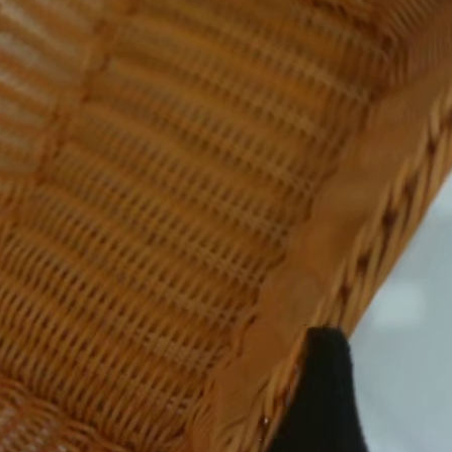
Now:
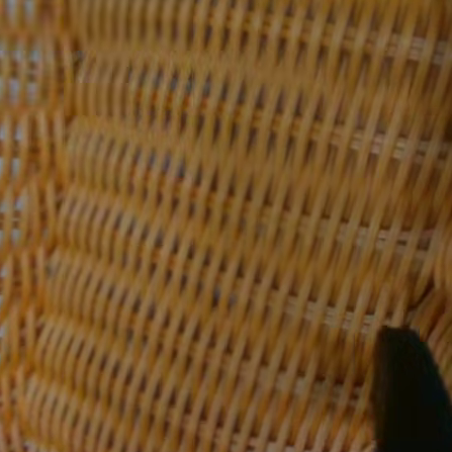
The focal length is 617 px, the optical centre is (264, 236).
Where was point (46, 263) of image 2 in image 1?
[32, 191]
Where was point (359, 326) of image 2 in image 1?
[236, 274]
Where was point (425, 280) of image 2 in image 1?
[280, 255]
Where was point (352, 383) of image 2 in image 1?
[222, 309]
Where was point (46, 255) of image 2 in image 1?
[34, 186]
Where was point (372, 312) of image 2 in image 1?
[245, 268]
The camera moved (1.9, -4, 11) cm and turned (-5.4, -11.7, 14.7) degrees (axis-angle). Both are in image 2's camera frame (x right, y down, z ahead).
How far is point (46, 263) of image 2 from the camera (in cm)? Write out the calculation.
Match in image 1: (32, 191)
Lens distortion: small
Corrected for the turn = (32, 191) rotated by (5.4, 11.7, -14.7) degrees = (154, 179)
Parallax in x = 154 - 46 = 108 px
Pixels from centre = 154 - 264 = -110 px
Depth = (focal length * move right - pixels from centre * move ahead) / parallax = (617 * 1.9 - (-110) * 11) / 108 = (1172.3 - (-1210)) / 108 = 2382.3 / 108 = 22.1 cm
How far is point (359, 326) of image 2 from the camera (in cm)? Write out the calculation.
Match in image 1: (236, 274)
Lens distortion: small
Corrected for the turn = (236, 274) rotated by (5.4, 11.7, -14.7) degrees = (365, 206)
Parallax in y = 206 - 326 = -120 px
Pixels from centre = 206 - 236 = -30 px
Depth = (focal length * move down - pixels from centre * move ahead) / parallax = (617 * (-4) - (-30) * 11) / (-120) = (-2468 - (-330)) / (-120) = -2138 / (-120) = 17.8 cm
